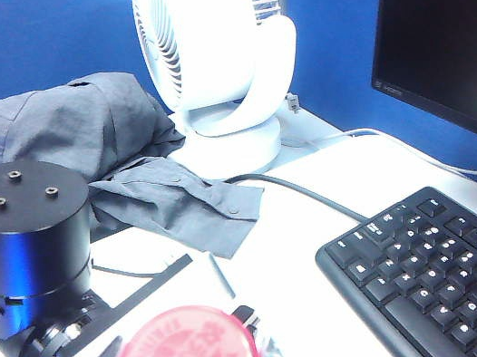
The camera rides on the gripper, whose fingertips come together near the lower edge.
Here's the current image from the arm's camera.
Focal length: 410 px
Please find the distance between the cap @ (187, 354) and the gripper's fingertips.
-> 13 mm
